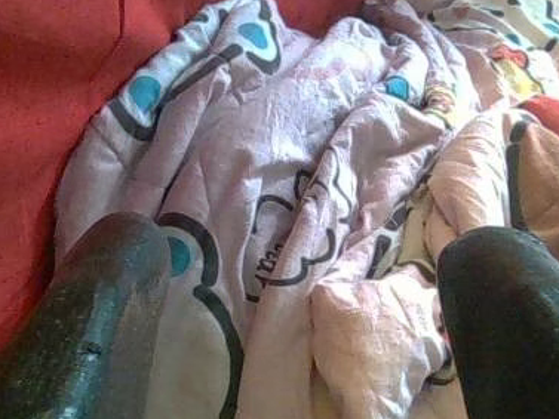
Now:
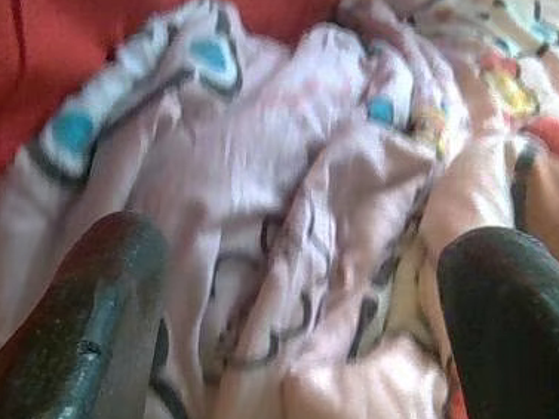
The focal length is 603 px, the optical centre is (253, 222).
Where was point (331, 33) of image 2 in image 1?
[356, 23]
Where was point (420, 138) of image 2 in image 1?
[431, 112]
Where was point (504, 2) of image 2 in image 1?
[519, 1]
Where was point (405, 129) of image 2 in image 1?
[419, 105]
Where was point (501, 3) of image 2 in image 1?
[516, 2]
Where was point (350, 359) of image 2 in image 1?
[367, 280]
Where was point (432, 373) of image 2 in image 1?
[432, 291]
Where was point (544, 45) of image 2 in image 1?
[554, 39]
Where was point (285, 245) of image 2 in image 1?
[314, 191]
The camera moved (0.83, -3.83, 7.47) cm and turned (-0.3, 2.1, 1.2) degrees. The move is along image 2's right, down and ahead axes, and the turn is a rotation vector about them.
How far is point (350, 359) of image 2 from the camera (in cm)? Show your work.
In image 1: (367, 280)
Lens distortion: small
Without the rotation = (367, 280) rotated by (0.3, -2.1, -1.2) degrees = (345, 274)
Disparity in y = 274 − 359 = -85 px
Pixels from centre = 274 − 222 = 52 px
Depth = (focal length × move down − pixels from centre × move ahead) ÷ disparity = (603 × (-3.83) − 52 × 7.47) ÷ (-85) = (-2309.49 − 388.44) ÷ (-85) = -2697.93 ÷ (-85) = 31.7 cm
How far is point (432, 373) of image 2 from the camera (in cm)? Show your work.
In image 1: (432, 291)
Lens distortion: small
Without the rotation = (432, 291) rotated by (0.3, -2.1, -1.2) degrees = (409, 284)
Disparity in y = 284 − 373 = -89 px
Pixels from centre = 284 − 222 = 62 px
Depth = (focal length × move down − pixels from centre × move ahead) ÷ disparity = (603 × (-3.83) − 62 × 7.47) ÷ (-89) = (-2309.49 − 463.14) ÷ (-89) = -2772.63 ÷ (-89) = 31.2 cm
